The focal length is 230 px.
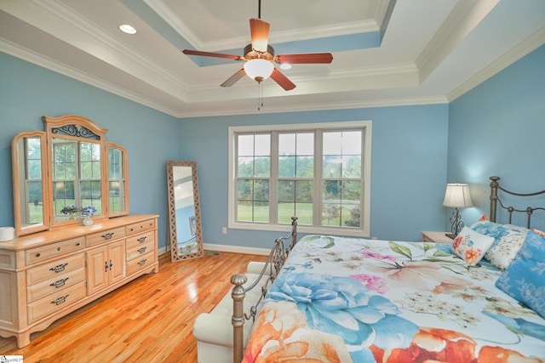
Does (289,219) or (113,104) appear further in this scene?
(289,219)

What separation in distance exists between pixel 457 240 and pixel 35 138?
4180 mm

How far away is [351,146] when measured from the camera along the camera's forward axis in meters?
3.90

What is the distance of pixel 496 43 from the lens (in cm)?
205

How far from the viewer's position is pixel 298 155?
13.5 ft

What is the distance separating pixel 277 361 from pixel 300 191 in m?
3.19

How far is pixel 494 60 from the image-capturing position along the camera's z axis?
2340mm

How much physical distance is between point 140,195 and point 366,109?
12.7ft

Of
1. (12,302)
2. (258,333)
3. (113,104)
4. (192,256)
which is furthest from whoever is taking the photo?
(192,256)

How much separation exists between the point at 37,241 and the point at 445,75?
4523 mm

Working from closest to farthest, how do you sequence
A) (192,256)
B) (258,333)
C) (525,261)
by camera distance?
(258,333), (525,261), (192,256)

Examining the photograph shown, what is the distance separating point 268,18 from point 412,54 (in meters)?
1.76

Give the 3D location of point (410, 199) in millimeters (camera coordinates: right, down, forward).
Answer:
(2147, 279, 3613)

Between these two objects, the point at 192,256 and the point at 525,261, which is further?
the point at 192,256

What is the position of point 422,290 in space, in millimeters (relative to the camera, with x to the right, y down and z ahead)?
(914, 663, 1407)

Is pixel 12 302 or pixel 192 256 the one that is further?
pixel 192 256

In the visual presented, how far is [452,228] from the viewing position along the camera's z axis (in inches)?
124

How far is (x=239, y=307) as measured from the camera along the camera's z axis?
125 centimetres

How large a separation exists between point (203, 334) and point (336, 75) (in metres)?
3.33

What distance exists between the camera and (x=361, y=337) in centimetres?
104

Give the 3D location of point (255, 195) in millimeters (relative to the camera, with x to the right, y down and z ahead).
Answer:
(-327, 255, 4340)

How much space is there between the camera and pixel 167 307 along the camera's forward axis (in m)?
2.52

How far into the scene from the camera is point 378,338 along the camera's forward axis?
1026mm
